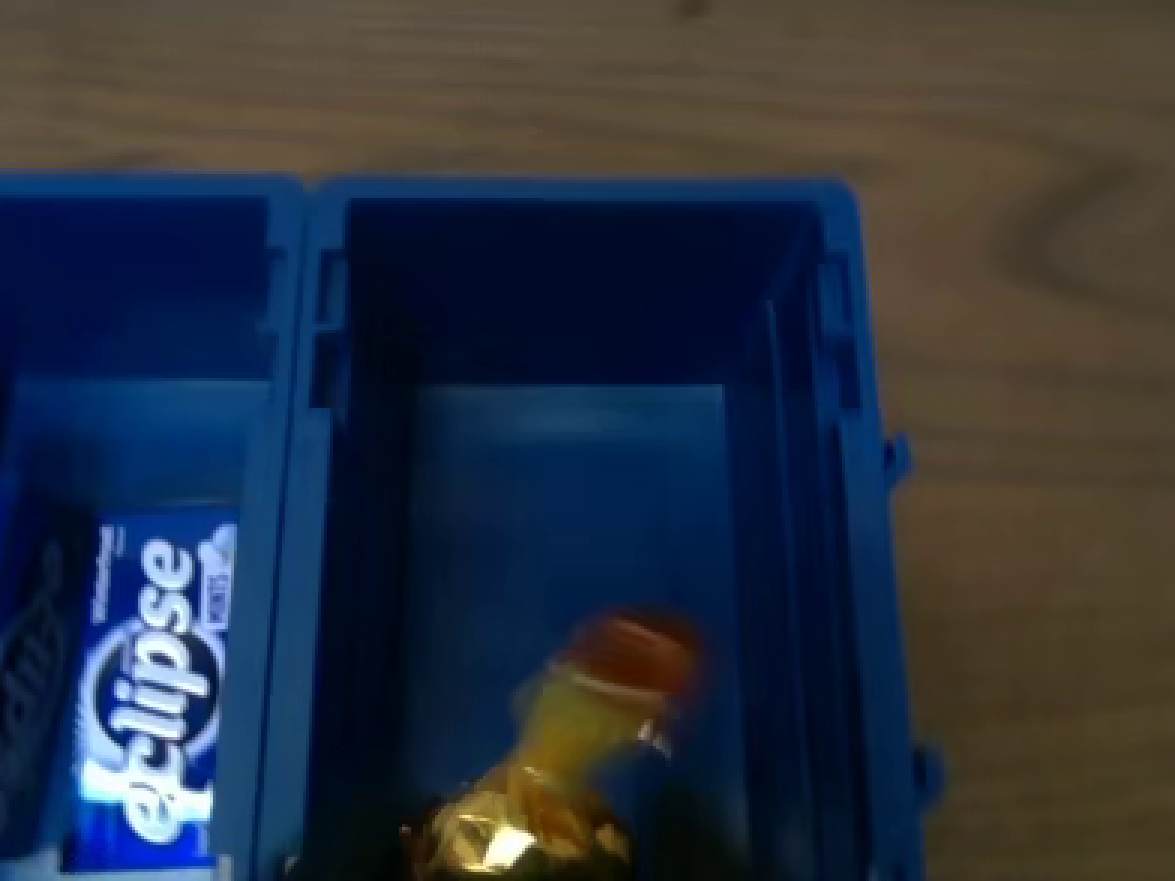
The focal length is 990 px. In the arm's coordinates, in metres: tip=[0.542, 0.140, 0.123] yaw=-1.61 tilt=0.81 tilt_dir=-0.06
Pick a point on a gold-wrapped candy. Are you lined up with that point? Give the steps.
Gold-wrapped candy: pixel (529, 846)
Going straight down, the gripper lands at: (540, 778)
Offset right in the image ≈ -0.001 m
Offset up in the image ≈ -0.006 m
Image right, in the arm's axes = (cos(yaw), sin(yaw)) = (cos(-1.61), sin(-1.61)) = (-0.039, -0.999)
Image up, in the arm's axes = (-sin(yaw), cos(yaw)) = (0.999, -0.039)
Move = offset right × image right + offset up × image up = -0.001 × (-0.039, -0.999) + (-0.006) × (0.999, -0.039) = (-0.006, 0.001) m
Goal = tip + move = (0.542, 0.140) + (-0.006, 0.001) = (0.536, 0.141) m
Distance to move = √((-0.006)² + 0.001²) = 0.006 m
Lined up (within 0.02 m)? 0.006 < 0.02, so yes
